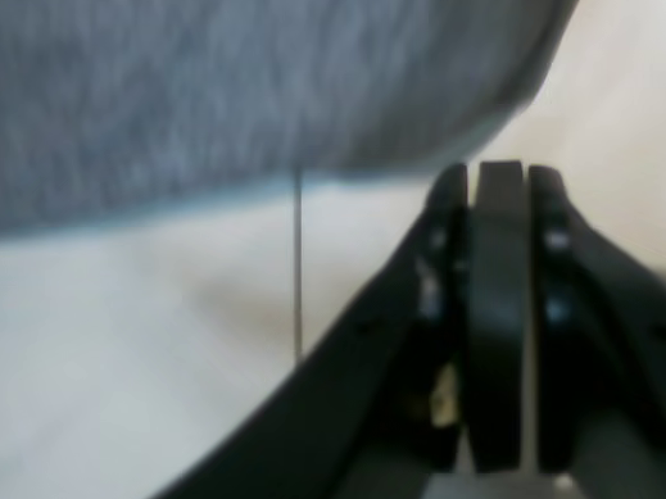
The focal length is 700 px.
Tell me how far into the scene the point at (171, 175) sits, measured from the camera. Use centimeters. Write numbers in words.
seventeen centimetres

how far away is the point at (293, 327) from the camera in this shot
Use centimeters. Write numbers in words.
nineteen centimetres

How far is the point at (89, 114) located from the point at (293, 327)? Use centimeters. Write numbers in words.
seven centimetres

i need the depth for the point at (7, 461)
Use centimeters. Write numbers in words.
twenty-two centimetres

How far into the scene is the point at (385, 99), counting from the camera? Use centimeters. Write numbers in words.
fifteen centimetres

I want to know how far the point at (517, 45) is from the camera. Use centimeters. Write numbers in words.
fourteen centimetres

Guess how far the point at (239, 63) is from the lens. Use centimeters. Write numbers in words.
sixteen centimetres

